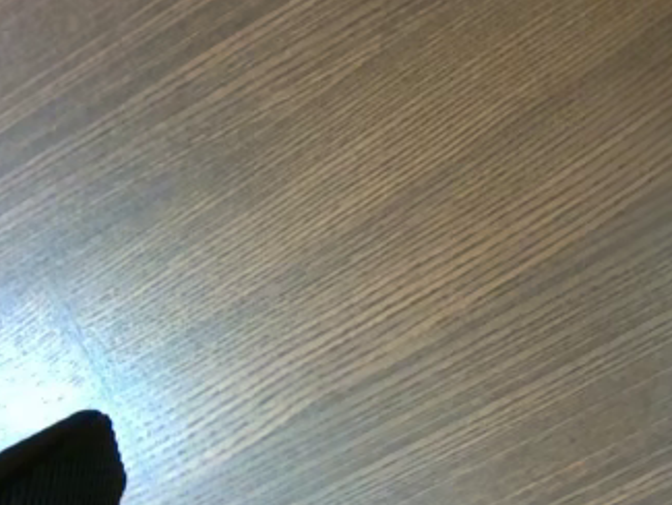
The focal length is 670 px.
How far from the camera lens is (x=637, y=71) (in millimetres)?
230

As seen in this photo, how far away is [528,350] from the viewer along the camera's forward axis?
0.250 meters

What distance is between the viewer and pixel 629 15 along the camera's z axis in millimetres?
229

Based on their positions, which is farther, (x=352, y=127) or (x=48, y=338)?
(x=48, y=338)

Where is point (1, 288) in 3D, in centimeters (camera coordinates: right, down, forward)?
(-13.4, 1.4, 30.1)

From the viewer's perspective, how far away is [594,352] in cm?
24.4

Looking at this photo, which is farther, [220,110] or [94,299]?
[94,299]

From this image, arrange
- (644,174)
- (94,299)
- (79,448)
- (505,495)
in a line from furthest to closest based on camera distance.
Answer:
(94,299) > (505,495) > (644,174) > (79,448)

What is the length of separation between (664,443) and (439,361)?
0.090m

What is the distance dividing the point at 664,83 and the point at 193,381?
0.216 m

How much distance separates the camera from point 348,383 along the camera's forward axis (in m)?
0.268

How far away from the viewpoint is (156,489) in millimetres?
292

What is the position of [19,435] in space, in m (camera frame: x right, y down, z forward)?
(-0.127, 0.074, 0.305)

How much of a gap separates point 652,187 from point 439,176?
8.0 centimetres

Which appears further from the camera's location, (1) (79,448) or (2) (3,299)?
(2) (3,299)

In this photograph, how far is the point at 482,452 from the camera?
258 millimetres

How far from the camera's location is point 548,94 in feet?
0.783

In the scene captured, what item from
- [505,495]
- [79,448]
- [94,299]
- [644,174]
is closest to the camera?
[79,448]

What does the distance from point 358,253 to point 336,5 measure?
0.096 metres

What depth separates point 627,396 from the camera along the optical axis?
243 millimetres

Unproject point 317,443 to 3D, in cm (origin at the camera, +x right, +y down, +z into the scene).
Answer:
(-0.6, 7.5, 27.4)

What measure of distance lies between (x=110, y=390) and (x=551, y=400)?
0.176 meters

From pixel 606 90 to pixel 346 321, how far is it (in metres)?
0.133
